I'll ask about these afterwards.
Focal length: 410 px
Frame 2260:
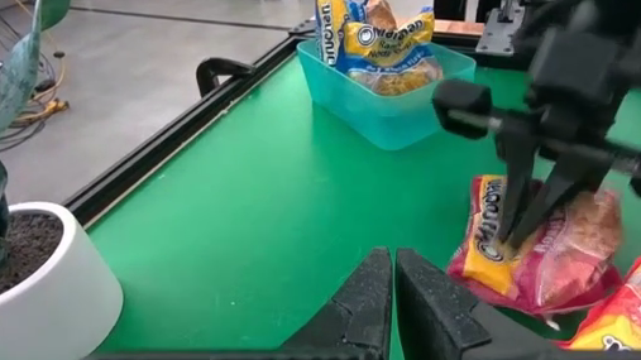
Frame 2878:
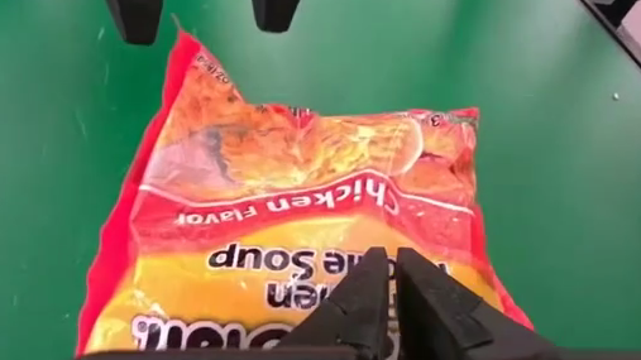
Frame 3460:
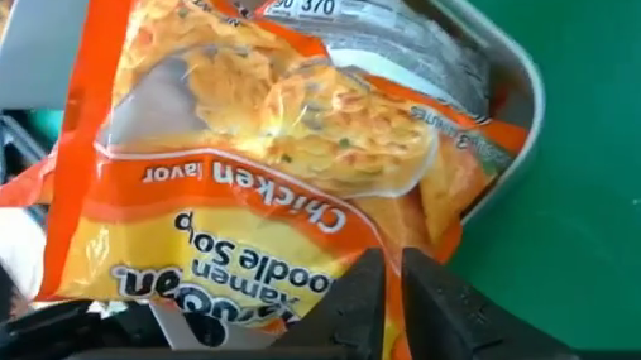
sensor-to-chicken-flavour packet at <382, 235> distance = 11.2 centimetres.
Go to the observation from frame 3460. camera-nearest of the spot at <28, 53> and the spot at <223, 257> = The spot at <223, 257>.
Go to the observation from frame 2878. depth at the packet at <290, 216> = 12.4 centimetres.
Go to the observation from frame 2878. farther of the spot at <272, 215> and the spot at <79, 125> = The spot at <79, 125>.
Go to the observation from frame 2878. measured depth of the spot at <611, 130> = 23.3 centimetres.
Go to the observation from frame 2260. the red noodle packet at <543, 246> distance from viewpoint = 25.7 centimetres.
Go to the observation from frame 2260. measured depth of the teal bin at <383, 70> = 43.6 centimetres.
